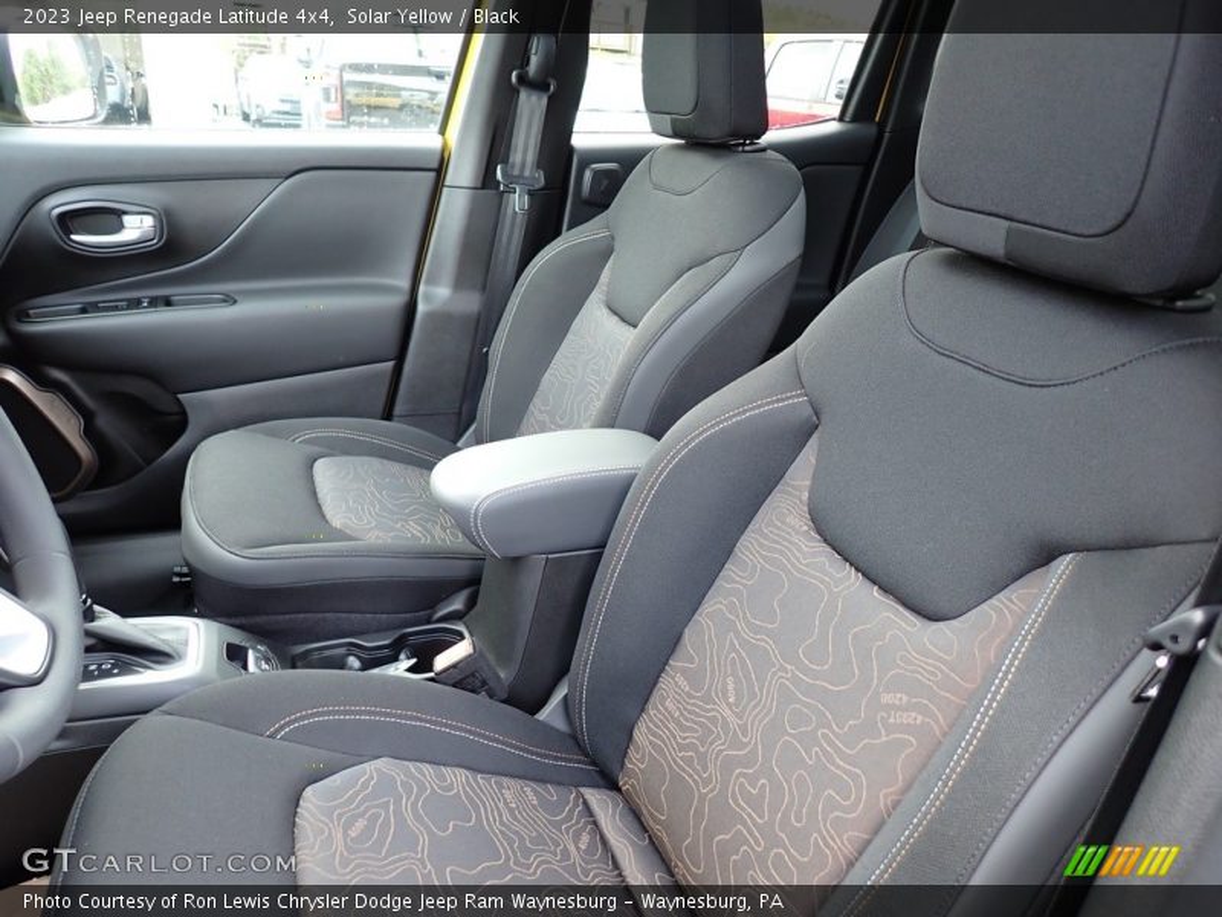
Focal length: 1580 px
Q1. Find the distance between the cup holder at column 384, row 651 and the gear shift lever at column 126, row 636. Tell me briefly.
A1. Approximately 0.31 meters.

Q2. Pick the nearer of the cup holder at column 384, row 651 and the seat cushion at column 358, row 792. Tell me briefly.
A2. Closer: the seat cushion

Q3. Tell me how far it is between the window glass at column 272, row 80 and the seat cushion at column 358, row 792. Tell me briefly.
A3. approx 1.09 meters

